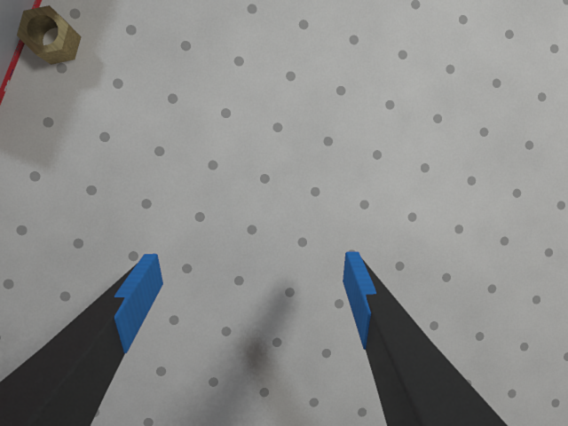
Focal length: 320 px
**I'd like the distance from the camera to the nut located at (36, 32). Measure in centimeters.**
The depth is 14.2 centimeters.

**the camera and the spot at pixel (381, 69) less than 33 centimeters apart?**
yes

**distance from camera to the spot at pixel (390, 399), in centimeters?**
Depth: 7.4 centimeters.

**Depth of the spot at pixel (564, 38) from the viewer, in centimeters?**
Depth: 16.6 centimeters.

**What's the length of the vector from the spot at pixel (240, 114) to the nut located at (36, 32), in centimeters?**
About 9.7 centimeters.

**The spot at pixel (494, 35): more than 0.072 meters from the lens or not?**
yes

